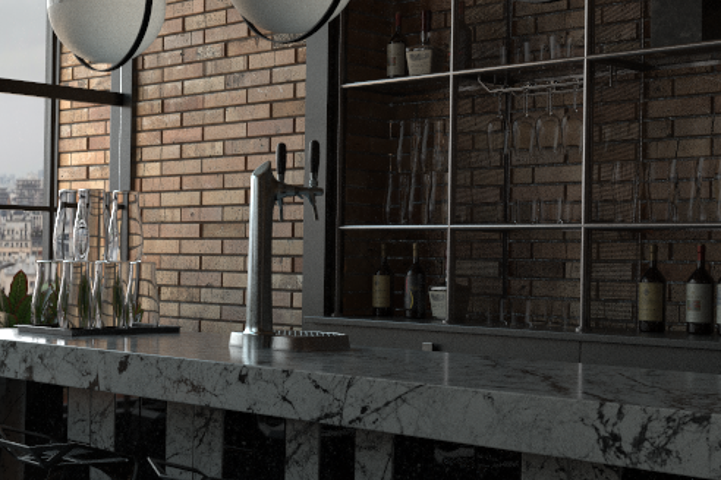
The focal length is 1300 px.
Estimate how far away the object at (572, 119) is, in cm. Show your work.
Edges: (576, 81), (576, 156)
Physical size ≈ 27.2 cm
Size in the image = 156 − 81 = 75 px
Depth = focal length × physical size / size in the image = 1300 × 27.2 / 75 = 471.5 cm
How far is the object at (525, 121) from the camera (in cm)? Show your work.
Edges: (528, 85), (519, 155)
Physical size ≈ 25.1 cm
Size in the image = √((528 − 519)² + (155 − 85)²) = 71 px
Depth = focal length × physical size / size in the image = 1300 × 25.1 / 71 = 459.6 cm
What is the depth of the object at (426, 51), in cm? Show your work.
Edges: (424, 9), (430, 74)
Physical size ≈ 25.7 cm
Size in the image = √((430 − 424)² + (74 − 9)²) = 65 px
Depth = focal length × physical size / size in the image = 1300 × 25.7 / 65 = 514.0 cm
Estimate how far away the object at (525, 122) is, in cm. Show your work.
Edges: (526, 88), (518, 156)
Physical size ≈ 25.6 cm
Size in the image = √((526 − 518)² + (156 − 88)²) = 68 px
Depth = focal length × physical size / size in the image = 1300 × 25.6 / 68 = 489.4 cm
